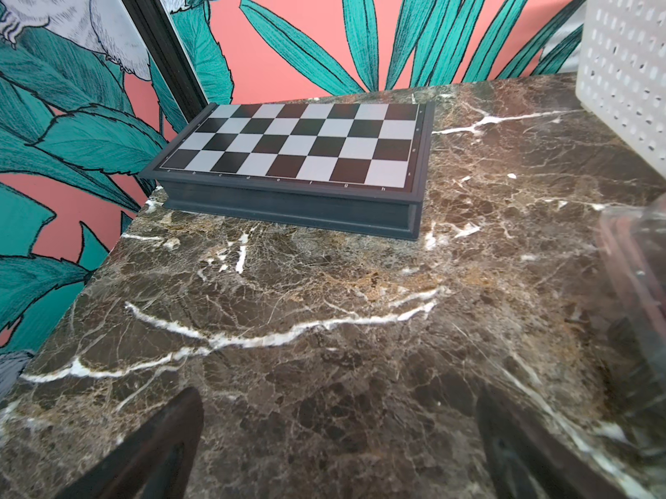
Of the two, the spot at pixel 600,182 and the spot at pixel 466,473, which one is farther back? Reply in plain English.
The spot at pixel 600,182 is farther.
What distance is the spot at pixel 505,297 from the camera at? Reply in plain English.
Depth: 17.4 cm.
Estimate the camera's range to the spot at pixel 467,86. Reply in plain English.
Depth: 33.3 cm.
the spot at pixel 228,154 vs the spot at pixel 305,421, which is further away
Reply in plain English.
The spot at pixel 228,154, by depth.
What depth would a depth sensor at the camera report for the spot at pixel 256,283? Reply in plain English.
Close to 21.3 cm.
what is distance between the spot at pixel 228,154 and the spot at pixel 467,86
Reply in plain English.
It's about 28.9 cm.
